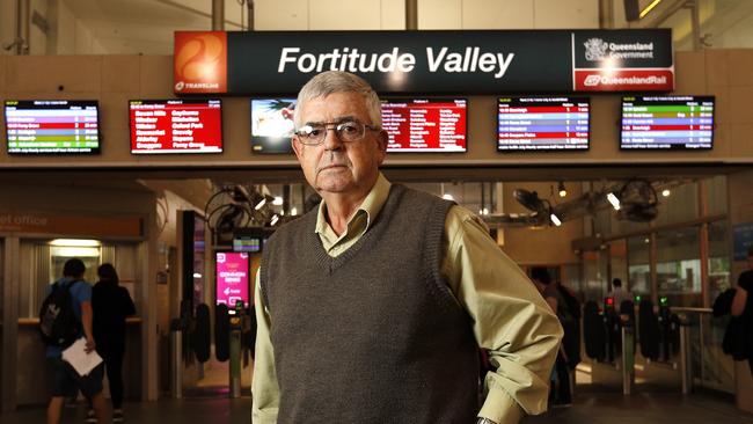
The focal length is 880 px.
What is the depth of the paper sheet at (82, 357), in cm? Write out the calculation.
Endpoints: (70, 345), (93, 370)
Actual size ≈ 24.6 cm
Size in pixels = sqrt((93 - 70)^2 + (370 - 345)^2) = 34 px
Depth = focal length * actual size / size in pixels = 880 * 24.6 / 34 = 636.7 cm
